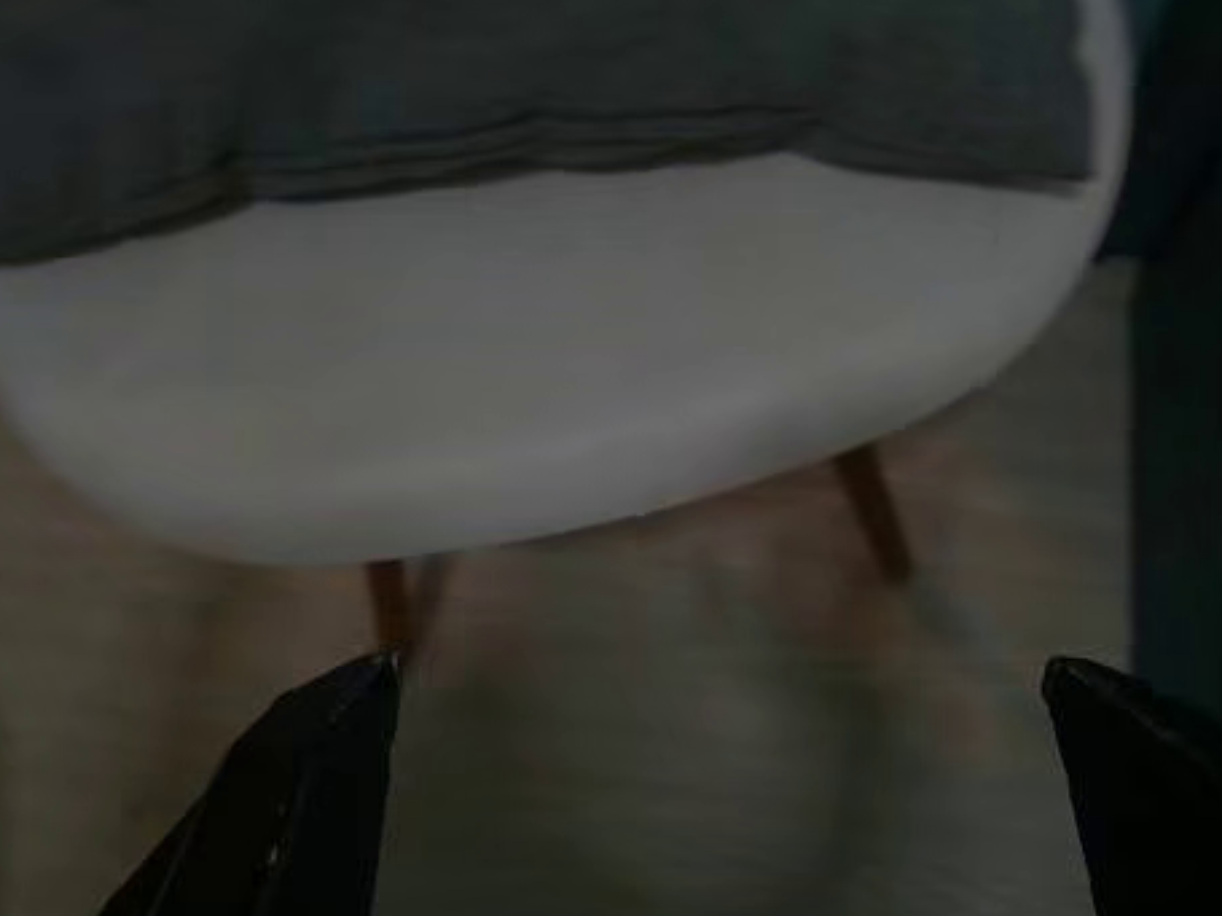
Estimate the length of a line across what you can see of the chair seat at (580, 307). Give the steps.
Physical size ≈ 38.8 cm
Edge pixels: (66, 478), (1127, 126)
Size in pixels = √((1127 − 66)² + (478 − 126)²) = 1118 px
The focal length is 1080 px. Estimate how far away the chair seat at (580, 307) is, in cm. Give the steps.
Distance from the camera = focal length × physical size / size in pixels = 1080 × 38.8 / 1118 = 37.5 cm
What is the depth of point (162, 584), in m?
0.85
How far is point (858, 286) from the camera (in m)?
0.37
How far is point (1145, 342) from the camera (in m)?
0.79
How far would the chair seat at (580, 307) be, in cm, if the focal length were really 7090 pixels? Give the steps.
Distance from the camera = focal length × physical size / size in pixels = 7090 × 38.8 / 1118 = 246.1 cm
